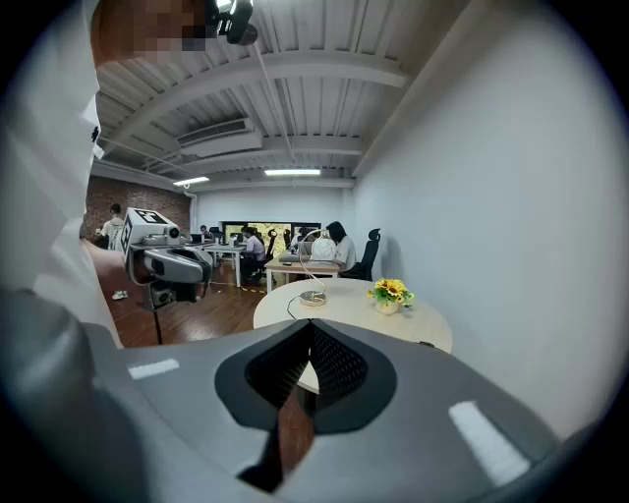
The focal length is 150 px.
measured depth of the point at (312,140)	2.54 metres.
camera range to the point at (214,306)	1.95 metres.
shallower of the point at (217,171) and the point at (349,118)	The point at (349,118).
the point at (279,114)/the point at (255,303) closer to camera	The point at (279,114).
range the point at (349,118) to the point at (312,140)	0.86 metres.
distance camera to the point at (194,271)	0.13 metres.
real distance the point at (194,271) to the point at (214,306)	2.47 metres.
